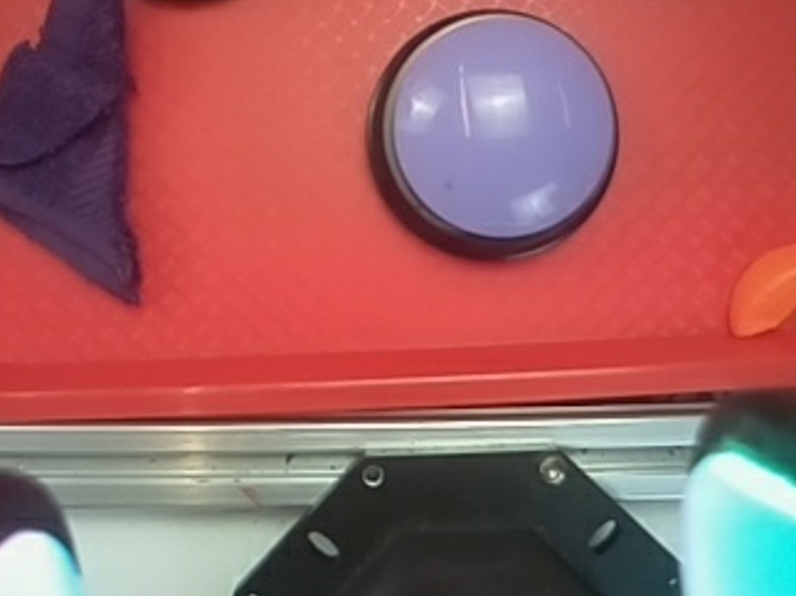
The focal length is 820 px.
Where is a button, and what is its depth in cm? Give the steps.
Location: (496, 119)
Opposite edges: (370, 134), (617, 134)
Size in the image = 617 − 370 = 247 px
Actual size ≈ 8.0 cm
Depth = focal length × actual size / size in the image = 820 × 8.0 / 247 = 26.6 cm
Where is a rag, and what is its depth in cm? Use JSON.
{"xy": [67, 129], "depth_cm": 27.2}
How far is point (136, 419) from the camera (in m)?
0.28
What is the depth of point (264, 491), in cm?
27.9
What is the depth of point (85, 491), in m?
0.28
